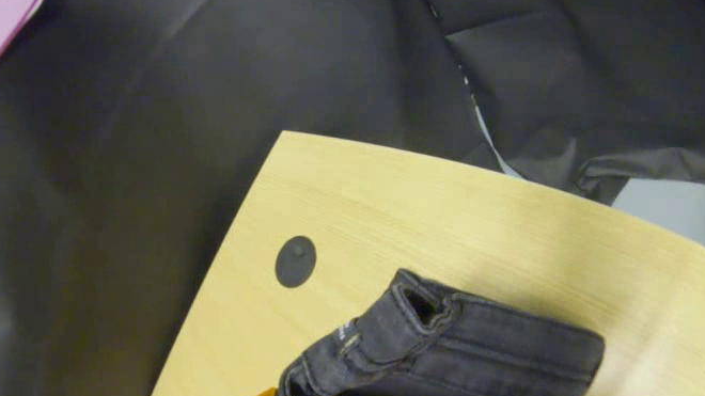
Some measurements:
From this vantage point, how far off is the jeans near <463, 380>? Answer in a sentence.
The jeans near <463, 380> appears at a camera distance of 5.0 in.
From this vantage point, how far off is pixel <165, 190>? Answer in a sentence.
Pixel <165, 190> appears at a camera distance of 13.5 in.
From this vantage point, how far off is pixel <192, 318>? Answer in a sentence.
Pixel <192, 318> appears at a camera distance of 15.2 in.
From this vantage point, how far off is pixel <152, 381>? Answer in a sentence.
Pixel <152, 381> appears at a camera distance of 14.6 in.
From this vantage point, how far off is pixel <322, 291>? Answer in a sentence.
Pixel <322, 291> appears at a camera distance of 11.3 in.
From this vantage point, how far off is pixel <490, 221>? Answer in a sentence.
Pixel <490, 221> appears at a camera distance of 9.0 in.
